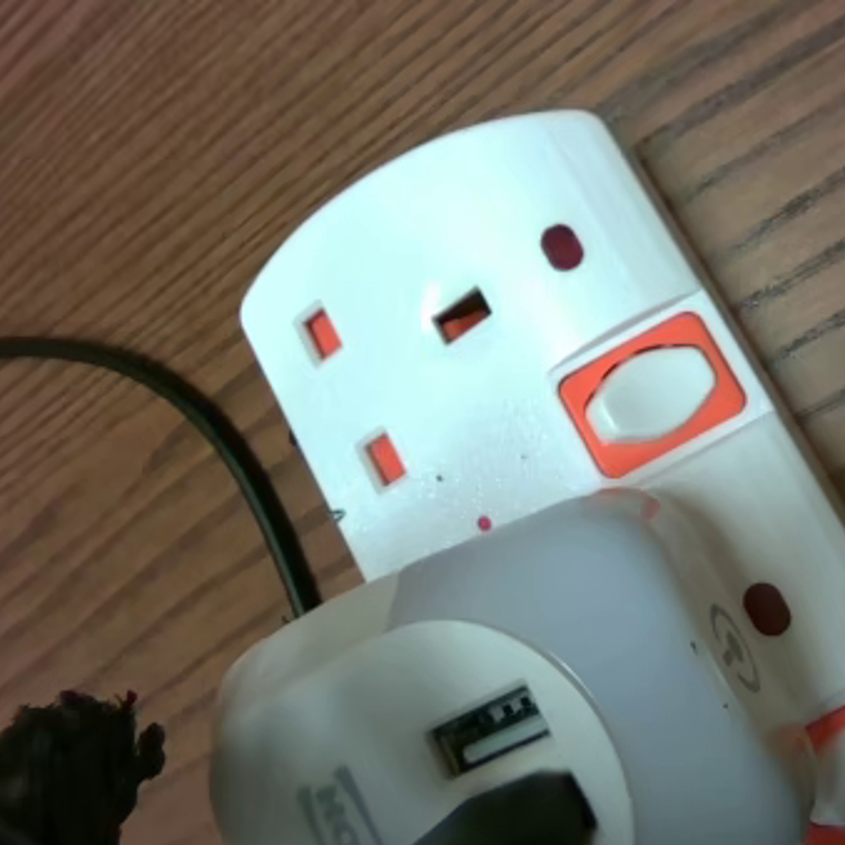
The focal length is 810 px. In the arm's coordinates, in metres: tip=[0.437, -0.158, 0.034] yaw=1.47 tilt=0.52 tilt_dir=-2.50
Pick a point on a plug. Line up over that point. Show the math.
Plug: at (494, 651)
Where the gripper would land: (531, 741)
Offset right in the image ≈ 0.002 m
Offset up in the image ≈ 0.015 m
Image right, in the arm's axes = (cos(yaw), sin(yaw)) = (cos(1.47), sin(1.47)) = (0.101, 0.995)
Image up, in the arm's axes = (-sin(yaw), cos(yaw)) = (-0.995, 0.101)
Move = offset right × image right + offset up × image up = 0.002 × (0.101, 0.995) + 0.015 × (-0.995, 0.101) = (-0.015, 0.004) m
Target = tip + move = (0.437, -0.158) + (-0.015, 0.004) = (0.422, -0.154) m
Length of the move = √((-0.015)² + 0.004²) = 0.016 m
Lined up already (within 0.02 m)? 0.016 < 0.02, so yes
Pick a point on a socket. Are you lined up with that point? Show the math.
Socket: at (494, 377)
Where the gripper would land: (531, 741)
Offset right in the image ≈ -0.012 m
Offset up in the image ≈ 0.043 m
Image right, in the arm's axes = (cos(yaw), sin(yaw)) = (cos(1.47), sin(1.47)) = (0.101, 0.995)
Image up, in the arm's axes = (-sin(yaw), cos(yaw)) = (-0.995, 0.101)
Move = offset right × image right + offset up × image up = -0.012 × (0.101, 0.995) + 0.043 × (-0.995, 0.101) = (-0.044, -0.008) m
Target = tip + move = (0.437, -0.158) + (-0.044, -0.008) = (0.393, -0.166) m
Length of the move = √((-0.044)² + (-0.008)²) = 0.045 m
Lined up (within 0.02 m)? 0.045 ≥ 0.02, so no
